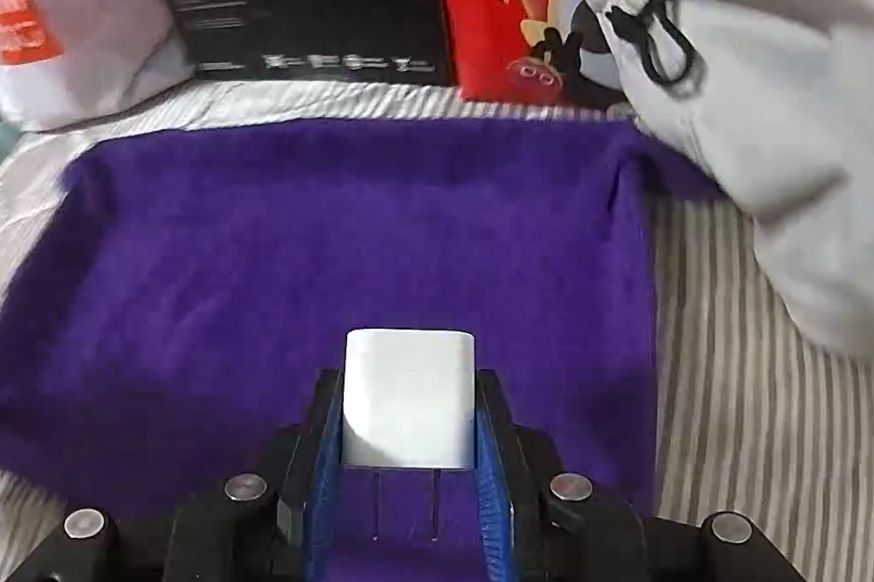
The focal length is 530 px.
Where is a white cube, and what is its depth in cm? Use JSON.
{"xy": [409, 381], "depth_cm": 10.4}
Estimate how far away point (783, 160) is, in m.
0.15
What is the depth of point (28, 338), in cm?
25.1
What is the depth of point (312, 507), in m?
0.07
